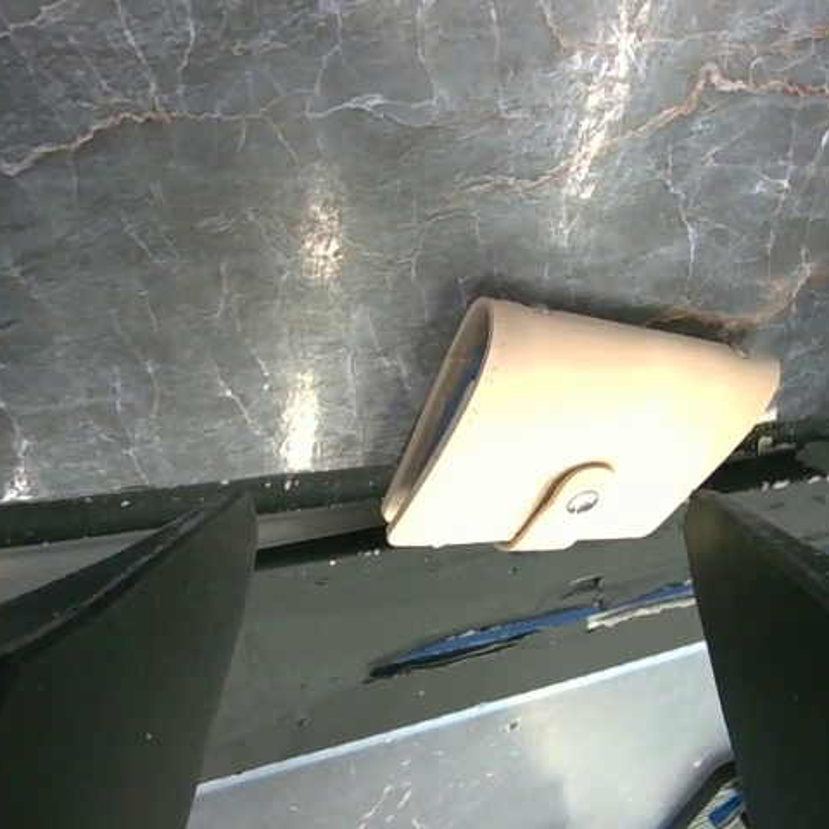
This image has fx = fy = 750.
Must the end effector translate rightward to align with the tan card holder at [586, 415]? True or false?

True

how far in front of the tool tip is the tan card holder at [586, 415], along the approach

0.044 meters

